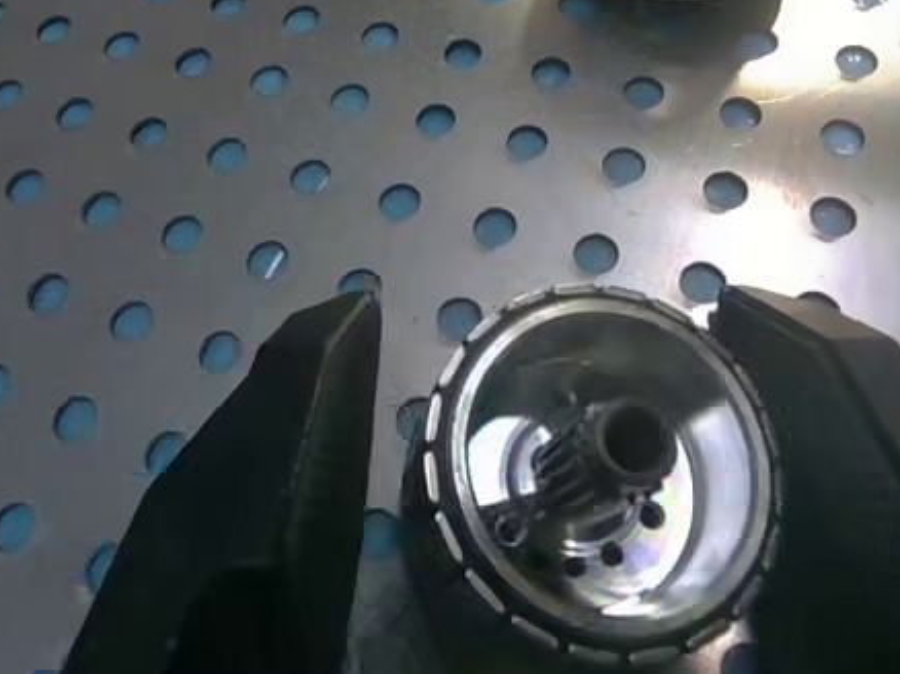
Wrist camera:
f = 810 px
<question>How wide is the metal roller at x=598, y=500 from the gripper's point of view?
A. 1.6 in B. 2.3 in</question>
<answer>A</answer>
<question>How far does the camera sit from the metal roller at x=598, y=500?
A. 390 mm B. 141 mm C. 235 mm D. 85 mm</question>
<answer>D</answer>
